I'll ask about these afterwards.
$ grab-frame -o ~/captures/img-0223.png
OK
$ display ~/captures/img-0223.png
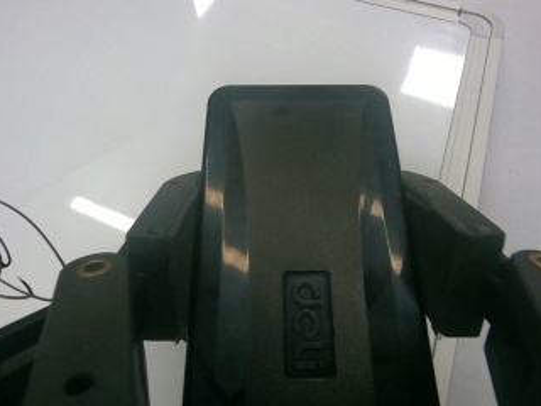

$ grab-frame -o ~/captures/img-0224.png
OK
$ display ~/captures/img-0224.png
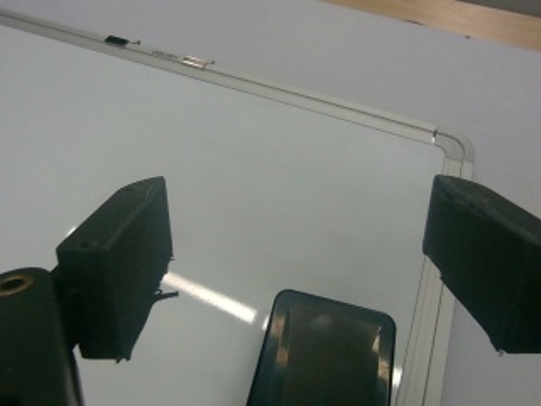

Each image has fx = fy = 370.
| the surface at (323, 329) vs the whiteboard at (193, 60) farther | The whiteboard at (193, 60). |
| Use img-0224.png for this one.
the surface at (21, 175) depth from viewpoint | 22.8 cm. |
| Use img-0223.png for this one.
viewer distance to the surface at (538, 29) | 22.9 cm. |
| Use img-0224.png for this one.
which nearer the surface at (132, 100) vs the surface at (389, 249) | The surface at (389, 249). |
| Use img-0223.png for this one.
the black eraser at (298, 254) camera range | 7.7 cm. |
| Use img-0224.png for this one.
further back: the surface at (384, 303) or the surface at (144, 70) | The surface at (144, 70). |
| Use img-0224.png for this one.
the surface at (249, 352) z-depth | 17.0 cm. |
